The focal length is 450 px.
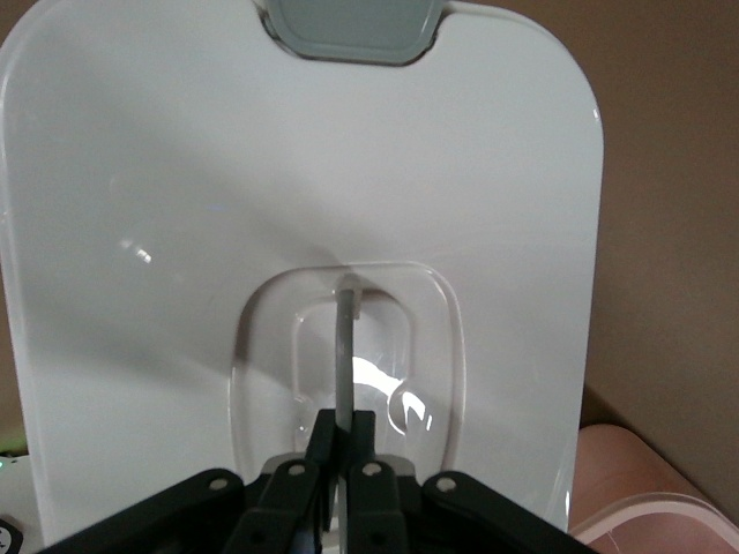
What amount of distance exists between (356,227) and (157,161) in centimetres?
9.0

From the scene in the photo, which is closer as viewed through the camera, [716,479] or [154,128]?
[154,128]

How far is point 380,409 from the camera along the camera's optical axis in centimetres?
22.6

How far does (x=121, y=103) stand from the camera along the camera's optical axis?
17.3cm

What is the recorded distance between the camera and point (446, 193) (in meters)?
0.22

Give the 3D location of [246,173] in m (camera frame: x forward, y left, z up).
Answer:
(0.198, 0.056, 0.048)

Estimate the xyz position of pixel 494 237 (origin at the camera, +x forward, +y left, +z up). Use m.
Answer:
(0.226, -0.062, 0.023)

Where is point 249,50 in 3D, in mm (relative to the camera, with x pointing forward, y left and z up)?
(177, 49, 92)

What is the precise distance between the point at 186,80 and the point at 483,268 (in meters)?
0.16

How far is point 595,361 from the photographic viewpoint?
467mm

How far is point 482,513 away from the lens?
3.88 inches

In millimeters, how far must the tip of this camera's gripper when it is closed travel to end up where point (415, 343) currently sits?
80

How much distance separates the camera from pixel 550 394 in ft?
0.80

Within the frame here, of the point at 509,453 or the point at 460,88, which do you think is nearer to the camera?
the point at 460,88

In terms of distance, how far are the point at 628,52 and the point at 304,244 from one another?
34.8 centimetres

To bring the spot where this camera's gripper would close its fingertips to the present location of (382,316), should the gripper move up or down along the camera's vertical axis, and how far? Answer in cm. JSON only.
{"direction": "up", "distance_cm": 4.5}

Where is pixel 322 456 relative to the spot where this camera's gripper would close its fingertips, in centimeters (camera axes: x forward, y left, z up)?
(-3.6, 0.4, 1.2)

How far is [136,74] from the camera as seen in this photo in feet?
0.56

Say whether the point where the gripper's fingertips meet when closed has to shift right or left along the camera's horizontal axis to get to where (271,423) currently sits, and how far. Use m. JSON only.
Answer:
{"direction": "left", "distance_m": 0.038}

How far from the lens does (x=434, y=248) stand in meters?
0.23

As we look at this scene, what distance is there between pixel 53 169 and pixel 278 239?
91 millimetres

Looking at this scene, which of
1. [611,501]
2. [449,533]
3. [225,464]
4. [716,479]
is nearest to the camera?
[449,533]

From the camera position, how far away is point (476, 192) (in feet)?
0.71

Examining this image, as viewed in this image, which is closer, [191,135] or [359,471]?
[359,471]

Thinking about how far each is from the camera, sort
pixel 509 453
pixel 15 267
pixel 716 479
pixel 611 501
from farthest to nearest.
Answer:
pixel 716 479
pixel 611 501
pixel 509 453
pixel 15 267

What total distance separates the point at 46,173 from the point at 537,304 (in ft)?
0.75

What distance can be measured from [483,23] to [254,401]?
0.633 feet
